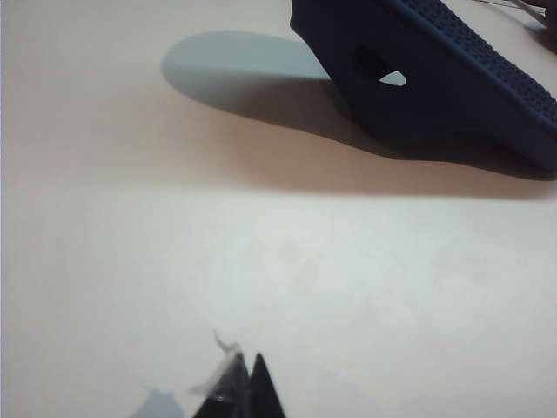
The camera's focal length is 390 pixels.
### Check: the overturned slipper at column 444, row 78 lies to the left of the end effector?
No

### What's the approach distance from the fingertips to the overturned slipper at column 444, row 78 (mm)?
164 mm

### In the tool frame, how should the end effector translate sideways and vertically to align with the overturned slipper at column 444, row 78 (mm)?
96 mm to the right; 36 mm up

